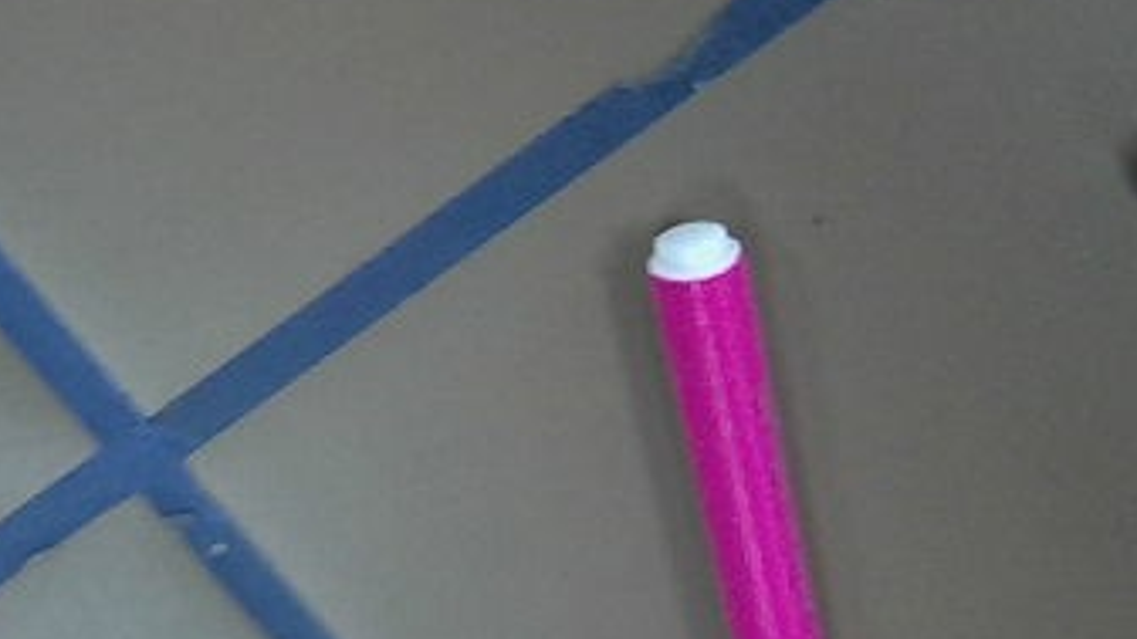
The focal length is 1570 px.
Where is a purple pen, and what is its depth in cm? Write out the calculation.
Location: (702, 272)
Opposite edges: (718, 571), (804, 552)
Size in pixels = √((804 − 718)² + (571 − 552)²) = 88 px
True size ≈ 1.5 cm
Depth = focal length × true size / size in pixels = 1570 × 1.5 / 88 = 26.8 cm
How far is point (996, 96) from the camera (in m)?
0.263
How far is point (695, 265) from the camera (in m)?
0.259
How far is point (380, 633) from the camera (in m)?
0.292
